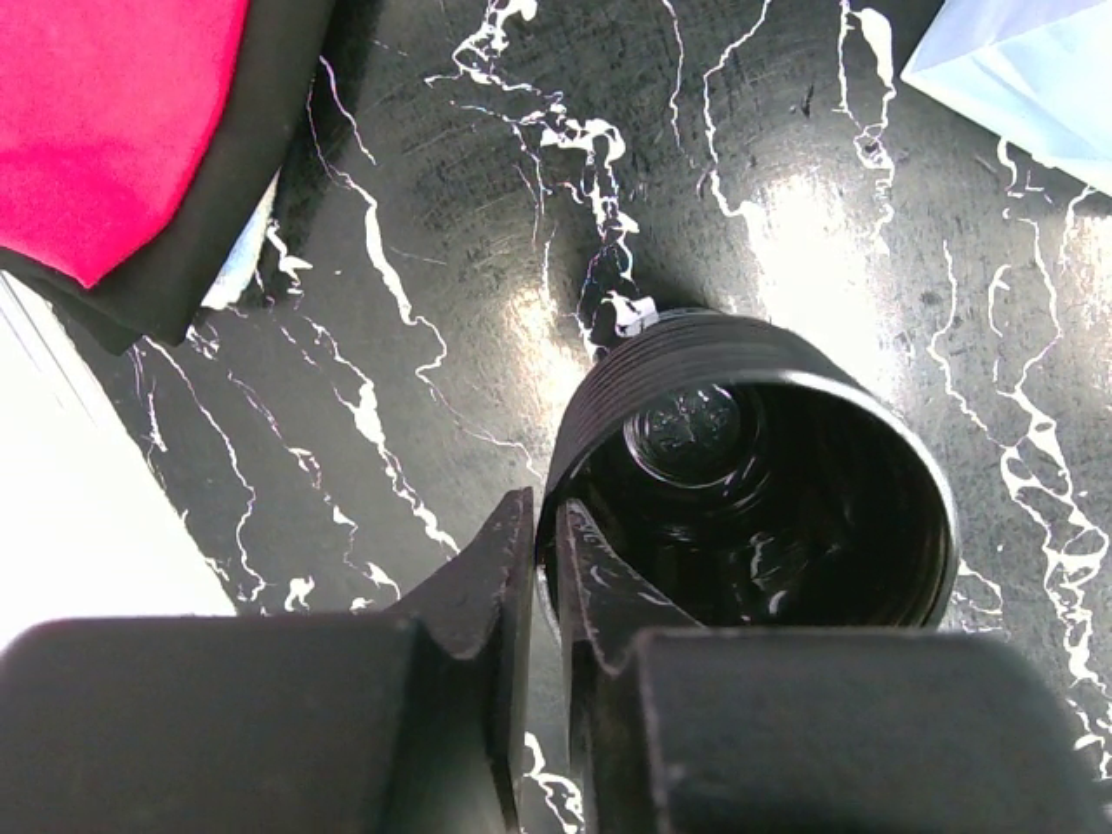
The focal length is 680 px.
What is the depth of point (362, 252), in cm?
27.3
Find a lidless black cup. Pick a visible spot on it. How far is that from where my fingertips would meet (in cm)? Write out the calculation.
Where the fingertips would meet: at (549, 511), depth ≈ 14.9 cm
Lidless black cup: at (735, 468), depth ≈ 23.7 cm
Ahead = object depth - fingertip depth = 23.7 - 14.9 = 8.8 cm
Right of the fingertips ≈ 6.4 cm
Down from the fingertips ≈ -0.4 cm
Straight-line distance = sqrt(ahead^2 + right^2 + down^2) = sqrt(8.8^2 + 6.4^2 + (-0.4)^2) = 10.9 cm
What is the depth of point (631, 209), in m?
0.260
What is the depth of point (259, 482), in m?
0.311
